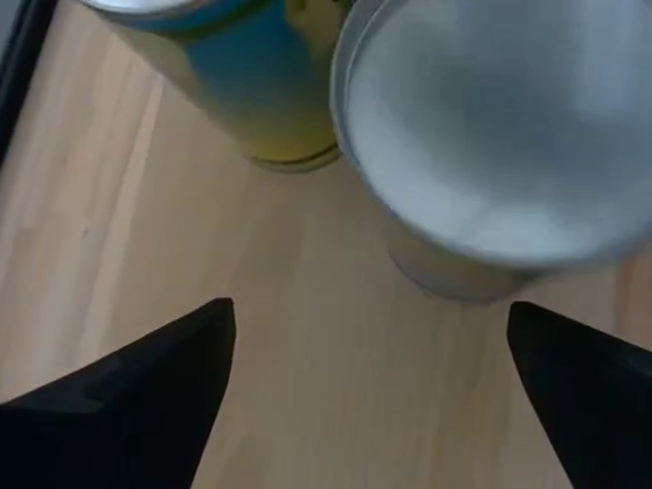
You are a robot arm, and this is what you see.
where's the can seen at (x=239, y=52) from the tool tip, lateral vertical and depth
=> Move 3 cm left, 6 cm up and 2 cm forward.
